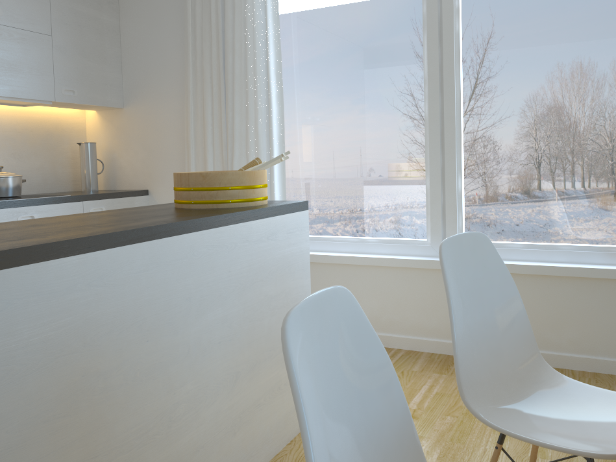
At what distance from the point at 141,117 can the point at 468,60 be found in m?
2.32

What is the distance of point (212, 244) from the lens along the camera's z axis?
184cm

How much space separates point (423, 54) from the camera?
324 cm

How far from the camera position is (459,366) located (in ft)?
4.76

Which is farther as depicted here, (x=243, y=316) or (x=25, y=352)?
(x=243, y=316)

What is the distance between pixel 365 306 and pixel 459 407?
3.29 ft

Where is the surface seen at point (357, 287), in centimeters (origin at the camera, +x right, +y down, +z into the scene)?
(30, 34, 352)

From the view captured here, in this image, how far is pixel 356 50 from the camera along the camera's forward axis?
343cm

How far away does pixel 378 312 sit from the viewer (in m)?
3.47

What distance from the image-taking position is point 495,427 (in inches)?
54.5

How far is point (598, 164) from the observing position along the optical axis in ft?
9.62

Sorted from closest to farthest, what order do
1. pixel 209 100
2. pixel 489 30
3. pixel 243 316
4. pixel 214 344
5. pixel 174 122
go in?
pixel 214 344, pixel 243 316, pixel 489 30, pixel 209 100, pixel 174 122

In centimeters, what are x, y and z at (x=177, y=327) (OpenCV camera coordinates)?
(-38, 28, 170)

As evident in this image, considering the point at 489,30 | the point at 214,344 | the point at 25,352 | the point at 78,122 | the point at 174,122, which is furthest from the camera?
the point at 78,122

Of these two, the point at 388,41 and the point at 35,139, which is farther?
the point at 35,139

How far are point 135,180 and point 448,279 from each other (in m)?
3.18

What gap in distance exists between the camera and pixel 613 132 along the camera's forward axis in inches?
113

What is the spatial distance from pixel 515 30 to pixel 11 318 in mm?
2805

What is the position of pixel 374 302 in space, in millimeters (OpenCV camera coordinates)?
(397, 428, 3478)

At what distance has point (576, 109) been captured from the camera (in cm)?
294

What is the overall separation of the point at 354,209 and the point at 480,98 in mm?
997

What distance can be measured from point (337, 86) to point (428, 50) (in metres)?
0.61

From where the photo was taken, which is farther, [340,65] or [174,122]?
[174,122]
